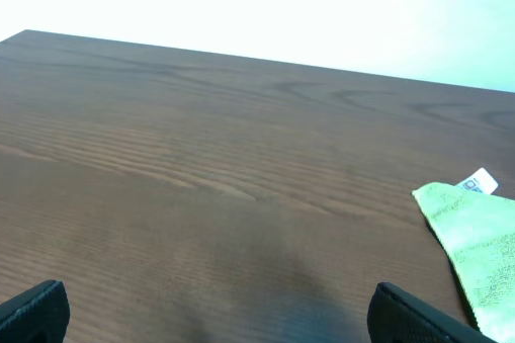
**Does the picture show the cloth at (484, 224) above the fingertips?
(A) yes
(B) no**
(A)

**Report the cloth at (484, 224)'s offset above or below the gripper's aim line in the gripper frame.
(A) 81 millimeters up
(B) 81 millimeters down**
(B)

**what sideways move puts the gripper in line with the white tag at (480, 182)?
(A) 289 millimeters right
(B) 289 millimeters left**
(A)

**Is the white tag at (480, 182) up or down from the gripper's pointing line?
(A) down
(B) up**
(A)

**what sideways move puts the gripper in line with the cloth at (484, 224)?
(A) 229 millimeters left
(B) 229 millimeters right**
(B)

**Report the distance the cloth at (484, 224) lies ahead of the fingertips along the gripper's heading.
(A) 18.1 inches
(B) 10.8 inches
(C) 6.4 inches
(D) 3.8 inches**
(C)

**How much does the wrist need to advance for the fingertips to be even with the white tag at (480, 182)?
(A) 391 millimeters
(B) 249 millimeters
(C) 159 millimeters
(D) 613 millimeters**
(B)

